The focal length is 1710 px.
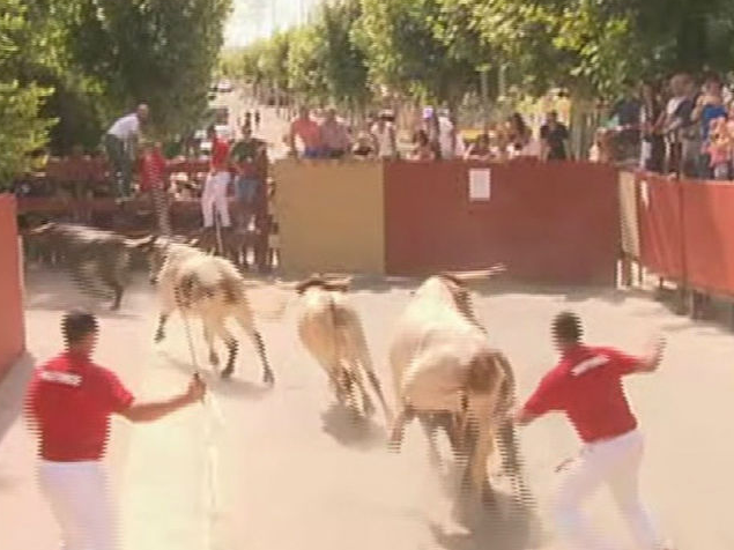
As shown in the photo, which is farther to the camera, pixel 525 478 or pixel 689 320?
pixel 689 320

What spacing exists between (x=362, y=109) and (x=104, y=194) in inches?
2009

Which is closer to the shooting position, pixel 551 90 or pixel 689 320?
pixel 689 320

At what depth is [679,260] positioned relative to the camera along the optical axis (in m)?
19.3

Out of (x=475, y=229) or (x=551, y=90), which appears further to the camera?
(x=551, y=90)

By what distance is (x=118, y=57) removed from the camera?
31495 millimetres

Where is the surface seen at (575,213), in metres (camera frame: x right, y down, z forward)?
(2.72, -0.81, 22.70)

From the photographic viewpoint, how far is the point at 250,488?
10572mm

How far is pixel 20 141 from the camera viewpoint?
2183 centimetres

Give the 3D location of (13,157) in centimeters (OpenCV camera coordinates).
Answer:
(-445, -148, 2139)

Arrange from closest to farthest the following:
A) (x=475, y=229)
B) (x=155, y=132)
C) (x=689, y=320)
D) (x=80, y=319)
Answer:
1. (x=80, y=319)
2. (x=689, y=320)
3. (x=475, y=229)
4. (x=155, y=132)

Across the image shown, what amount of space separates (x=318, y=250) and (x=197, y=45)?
994 centimetres

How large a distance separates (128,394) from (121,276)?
12.6 m

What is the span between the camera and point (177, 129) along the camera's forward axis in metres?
34.2

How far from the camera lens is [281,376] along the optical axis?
1465 centimetres

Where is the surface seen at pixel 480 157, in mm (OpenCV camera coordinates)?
(1644, -1708, 25176)

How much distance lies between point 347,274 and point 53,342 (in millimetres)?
6795

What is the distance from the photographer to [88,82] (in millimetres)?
30889

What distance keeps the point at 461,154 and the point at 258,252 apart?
7.09 m

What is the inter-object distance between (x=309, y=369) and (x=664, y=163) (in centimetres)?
808

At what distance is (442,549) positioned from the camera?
30.0ft

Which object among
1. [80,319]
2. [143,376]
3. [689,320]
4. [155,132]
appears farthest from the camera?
[155,132]

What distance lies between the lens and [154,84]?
31854 millimetres
